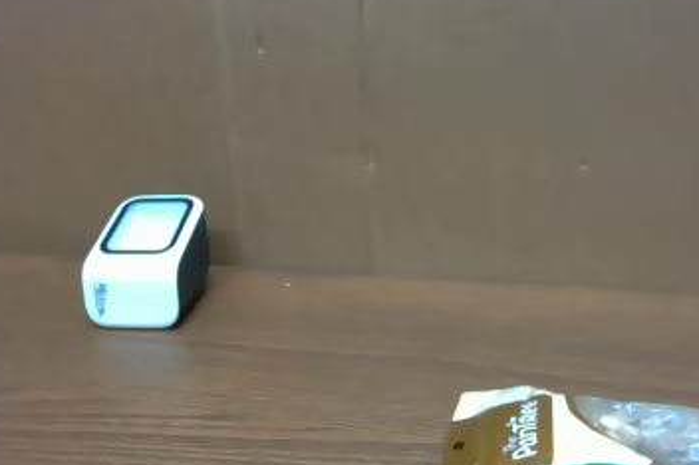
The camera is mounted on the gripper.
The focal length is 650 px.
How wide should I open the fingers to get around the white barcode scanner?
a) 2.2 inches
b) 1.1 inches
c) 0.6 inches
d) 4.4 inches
d
